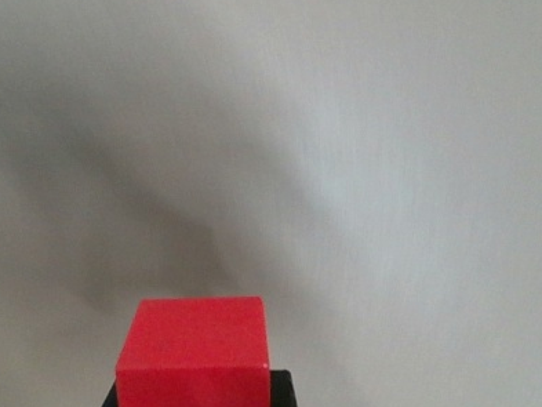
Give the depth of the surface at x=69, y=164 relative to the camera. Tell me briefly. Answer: 207 mm, roughly.
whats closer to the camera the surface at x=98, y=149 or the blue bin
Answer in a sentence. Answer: I can't see the blue bin here.
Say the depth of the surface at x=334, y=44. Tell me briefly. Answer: Depth: 205 mm.
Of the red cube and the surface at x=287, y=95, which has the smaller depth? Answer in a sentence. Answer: Pretty sure it's the red cube.
